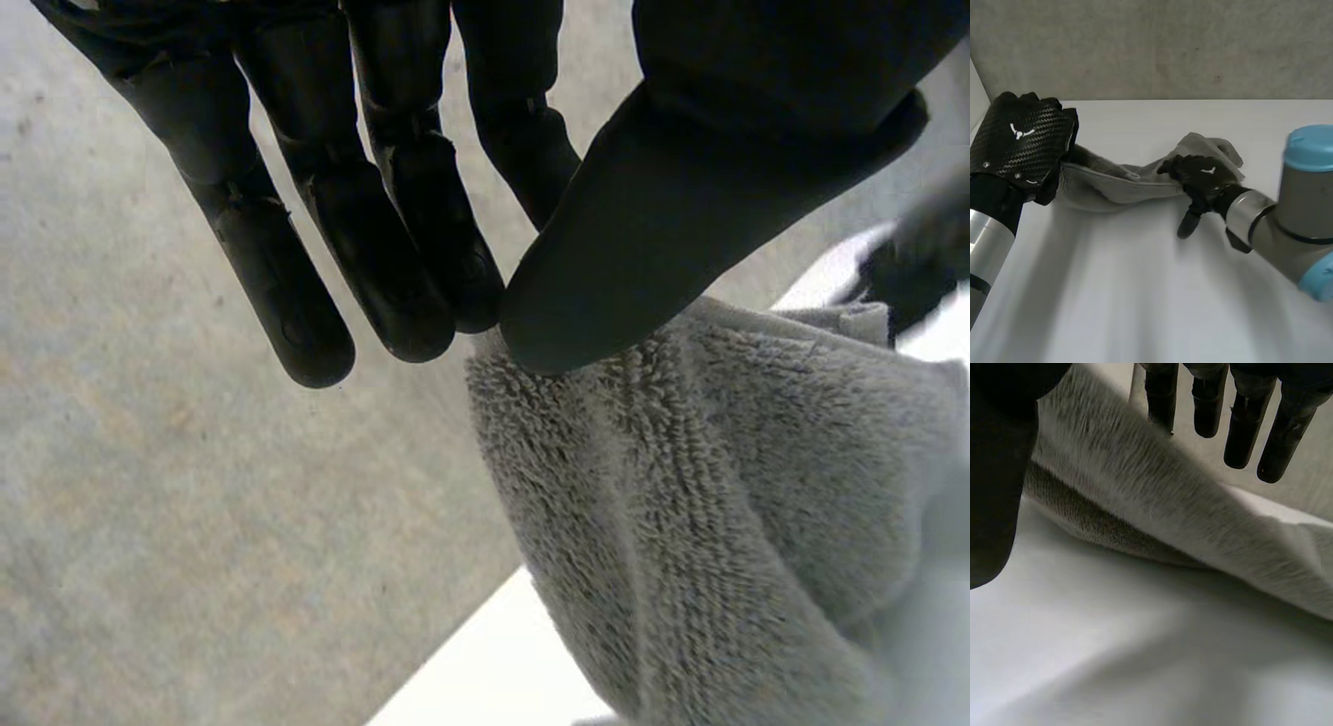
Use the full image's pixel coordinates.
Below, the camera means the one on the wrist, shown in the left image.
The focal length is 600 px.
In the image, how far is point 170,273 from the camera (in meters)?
0.687

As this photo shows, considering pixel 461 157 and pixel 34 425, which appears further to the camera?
pixel 461 157

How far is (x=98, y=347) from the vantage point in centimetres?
65.9

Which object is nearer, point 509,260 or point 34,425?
point 34,425

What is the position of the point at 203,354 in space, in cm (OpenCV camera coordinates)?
(-32.8, -1.6, 68.8)

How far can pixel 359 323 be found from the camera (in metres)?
0.741

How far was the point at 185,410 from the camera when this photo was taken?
2.220ft

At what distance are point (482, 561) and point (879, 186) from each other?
2.995 feet

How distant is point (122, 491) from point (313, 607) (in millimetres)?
248

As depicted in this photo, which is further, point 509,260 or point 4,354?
point 509,260

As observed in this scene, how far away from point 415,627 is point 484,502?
16.9cm

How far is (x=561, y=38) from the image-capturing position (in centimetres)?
87.0

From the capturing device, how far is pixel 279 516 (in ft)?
2.267

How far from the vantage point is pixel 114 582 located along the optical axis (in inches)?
25.12

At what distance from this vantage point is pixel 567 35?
87.3 cm

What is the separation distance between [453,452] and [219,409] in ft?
0.930

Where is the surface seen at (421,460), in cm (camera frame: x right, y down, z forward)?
(-8.2, 11.6, 74.3)
